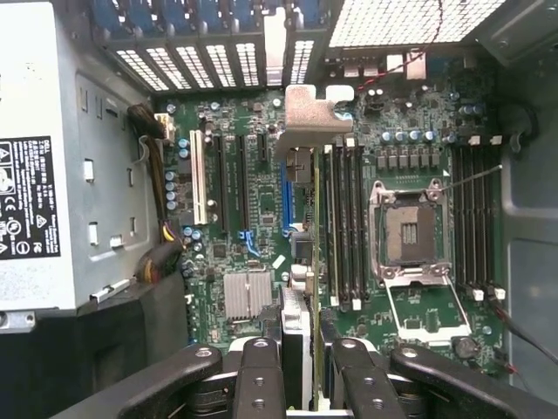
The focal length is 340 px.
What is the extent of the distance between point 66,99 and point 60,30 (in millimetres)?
38

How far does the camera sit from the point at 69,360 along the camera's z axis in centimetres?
18.2

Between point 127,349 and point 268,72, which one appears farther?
point 268,72

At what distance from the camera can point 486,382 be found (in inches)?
3.40

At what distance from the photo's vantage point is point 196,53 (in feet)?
0.786

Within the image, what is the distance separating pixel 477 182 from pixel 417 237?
0.077 m

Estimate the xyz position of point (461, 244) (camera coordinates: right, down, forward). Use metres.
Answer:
(0.177, 0.030, 0.329)

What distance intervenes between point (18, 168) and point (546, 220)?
1.225ft

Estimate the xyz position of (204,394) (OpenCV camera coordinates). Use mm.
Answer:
(-21, 50, 95)

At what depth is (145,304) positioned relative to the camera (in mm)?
221

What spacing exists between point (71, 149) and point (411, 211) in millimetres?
281

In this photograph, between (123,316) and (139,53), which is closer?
(123,316)

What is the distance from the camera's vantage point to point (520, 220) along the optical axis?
0.307 metres

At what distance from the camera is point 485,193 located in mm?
327

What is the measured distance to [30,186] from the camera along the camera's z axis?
0.181 meters

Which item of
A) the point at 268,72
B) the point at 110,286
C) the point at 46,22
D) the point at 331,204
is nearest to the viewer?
the point at 46,22

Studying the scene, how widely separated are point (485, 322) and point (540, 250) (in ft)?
0.299

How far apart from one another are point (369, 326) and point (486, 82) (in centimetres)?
26.1

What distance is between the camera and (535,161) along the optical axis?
0.951 ft

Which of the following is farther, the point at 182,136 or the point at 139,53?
the point at 182,136

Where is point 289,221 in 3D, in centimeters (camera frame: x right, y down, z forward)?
(1.0, 0.7, 32.1)

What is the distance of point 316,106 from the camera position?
11.6 centimetres

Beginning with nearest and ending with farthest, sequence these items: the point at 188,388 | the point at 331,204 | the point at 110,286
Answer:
the point at 188,388 < the point at 110,286 < the point at 331,204
